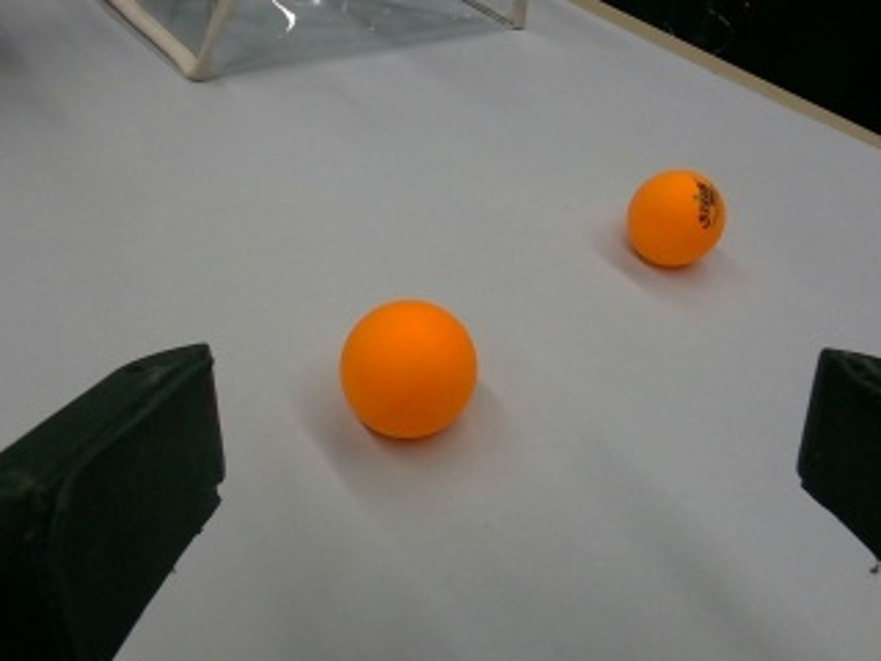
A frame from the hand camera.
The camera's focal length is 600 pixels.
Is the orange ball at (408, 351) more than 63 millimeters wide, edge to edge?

no

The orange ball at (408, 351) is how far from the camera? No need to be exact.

16 centimeters

